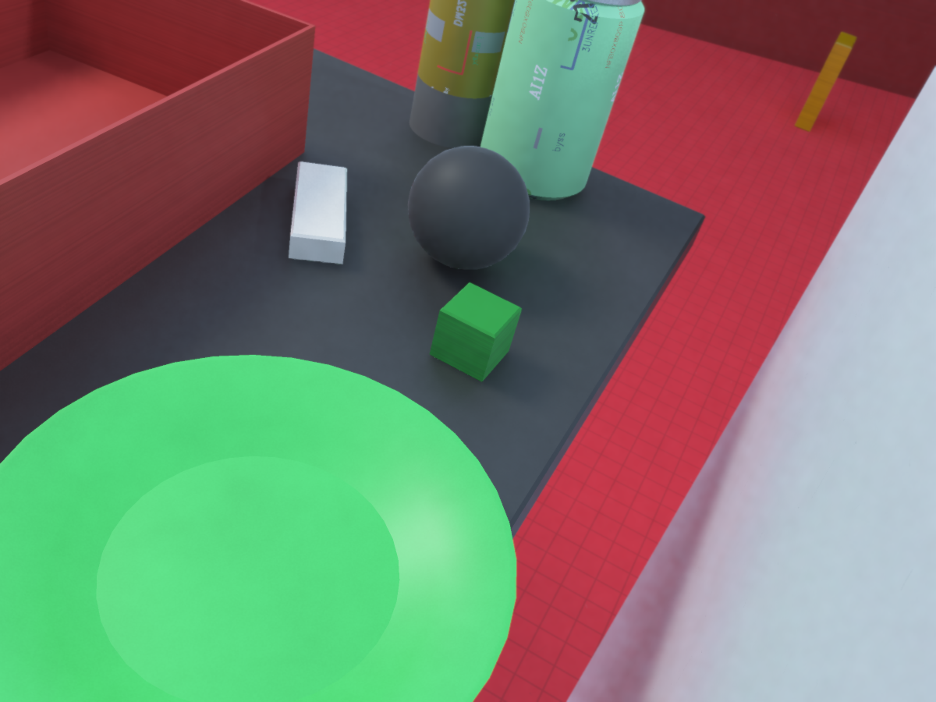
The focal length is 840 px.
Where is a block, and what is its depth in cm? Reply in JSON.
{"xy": [319, 214], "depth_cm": 48.7}
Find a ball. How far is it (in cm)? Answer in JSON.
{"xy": [469, 207], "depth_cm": 45.6}
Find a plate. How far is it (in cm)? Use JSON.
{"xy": [249, 544], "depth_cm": 32.7}
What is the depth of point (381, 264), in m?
0.493
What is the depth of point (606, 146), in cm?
254.0
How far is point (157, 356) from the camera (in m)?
0.399
